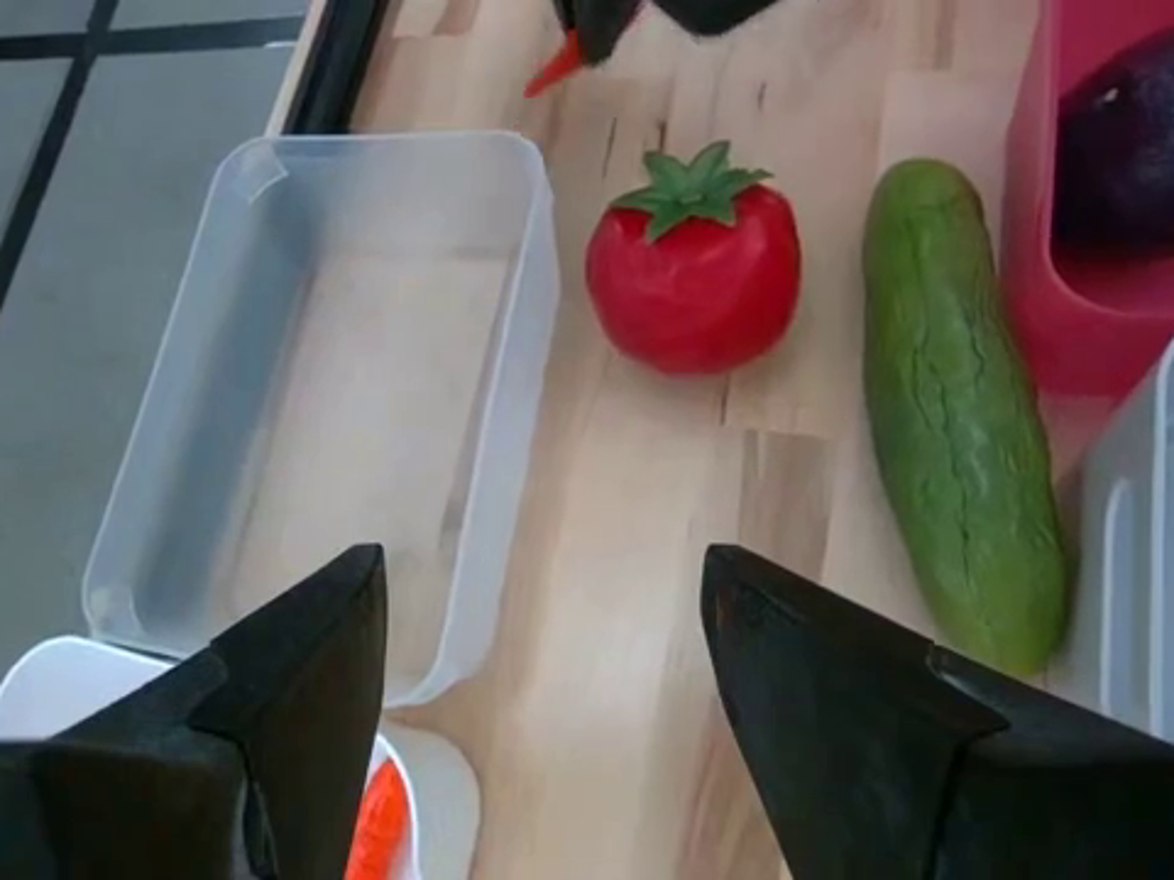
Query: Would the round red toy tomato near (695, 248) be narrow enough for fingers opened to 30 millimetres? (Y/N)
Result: N.
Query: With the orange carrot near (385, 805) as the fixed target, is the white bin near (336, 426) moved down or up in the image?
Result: Down.
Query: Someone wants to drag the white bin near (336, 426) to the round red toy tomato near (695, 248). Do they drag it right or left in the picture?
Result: Right.
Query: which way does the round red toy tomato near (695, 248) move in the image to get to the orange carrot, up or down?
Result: Down.
